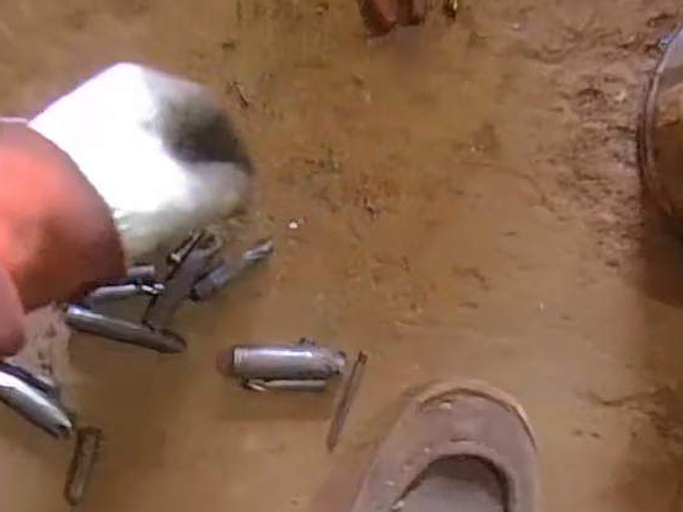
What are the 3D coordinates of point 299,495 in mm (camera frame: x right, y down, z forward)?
(-27, 152, 439)

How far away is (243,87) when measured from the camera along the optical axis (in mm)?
425

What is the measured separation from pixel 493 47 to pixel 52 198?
27.7cm

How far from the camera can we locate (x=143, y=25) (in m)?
0.42

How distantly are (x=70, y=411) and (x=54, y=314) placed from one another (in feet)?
0.20

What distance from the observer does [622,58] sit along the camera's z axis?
432 millimetres

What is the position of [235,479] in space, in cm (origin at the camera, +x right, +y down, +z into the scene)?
(-6.8, 14.3, 44.5)

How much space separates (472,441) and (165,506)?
20.3 centimetres

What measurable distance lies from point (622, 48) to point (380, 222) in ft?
0.61

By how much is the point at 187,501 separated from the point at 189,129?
0.25 metres

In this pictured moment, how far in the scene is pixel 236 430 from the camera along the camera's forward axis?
0.44 meters

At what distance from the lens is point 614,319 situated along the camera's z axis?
0.45m

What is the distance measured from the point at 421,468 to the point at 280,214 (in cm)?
17.5

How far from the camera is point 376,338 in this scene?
443 millimetres

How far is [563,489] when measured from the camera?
1.478 ft

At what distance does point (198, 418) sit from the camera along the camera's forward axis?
0.45 metres

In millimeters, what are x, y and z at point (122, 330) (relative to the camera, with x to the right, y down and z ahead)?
(-136, 47, 434)

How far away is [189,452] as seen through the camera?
446 mm
